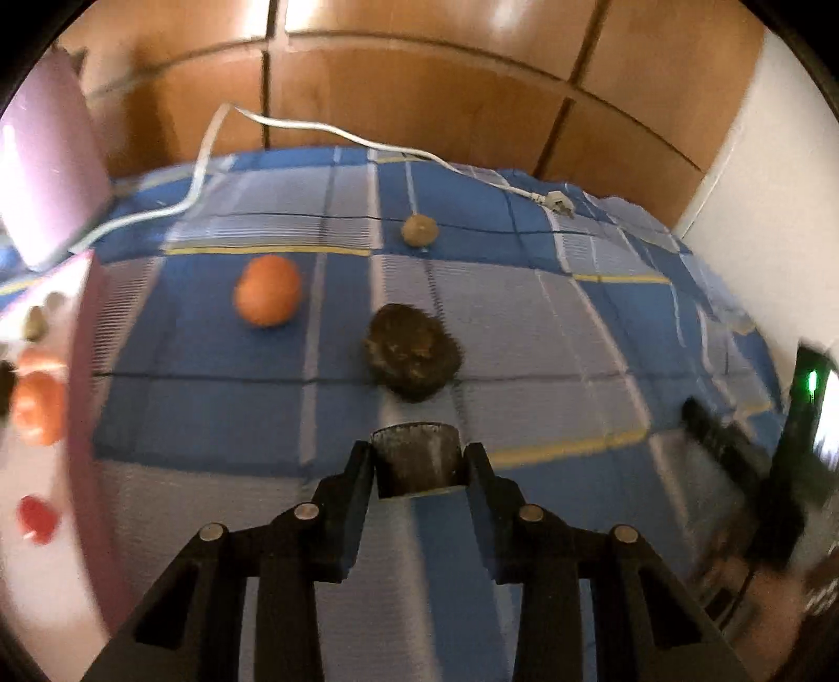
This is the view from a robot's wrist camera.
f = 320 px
Prompt: Direction in the image for moving the dark rough fruit at <412, 350> to the small brown fruit at <420, 230>? Answer up or down.
Response: Up

Prompt: Along the camera's axes, how far is it from the orange at <269, 290> to the small brown fruit at <420, 230> in each of left/right, up/down and forward/back? Answer in millimetres.
Response: Right 78 millimetres, up 62 millimetres, forward 74 millimetres

Prompt: Look at the dark rough fruit at <412, 350>. Is the small brown fruit at <420, 230> closer to the camera than that, or farther?
Response: Farther

Prompt: Horizontally in the image, is the orange at <269, 290> on the left or the right of the dark rough fruit at <412, 350>?
Response: Left

Prompt: Assess: is the dark rough fruit at <412, 350> narrow enough for a finger spread of 20 millimetres? True or false?
Response: False

